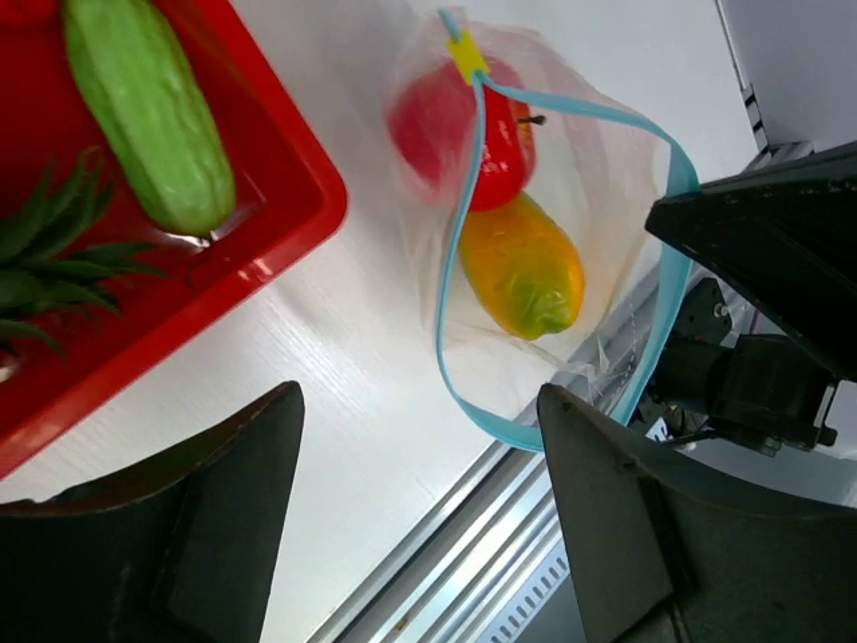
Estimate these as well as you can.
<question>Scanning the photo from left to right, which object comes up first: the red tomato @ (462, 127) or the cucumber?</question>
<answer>The cucumber</answer>
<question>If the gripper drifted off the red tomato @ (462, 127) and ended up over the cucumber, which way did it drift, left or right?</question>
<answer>Left</answer>
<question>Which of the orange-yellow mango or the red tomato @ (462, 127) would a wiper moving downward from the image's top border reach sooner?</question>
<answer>The red tomato</answer>
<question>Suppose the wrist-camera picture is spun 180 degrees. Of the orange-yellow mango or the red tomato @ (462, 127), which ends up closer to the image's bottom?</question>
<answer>The red tomato</answer>
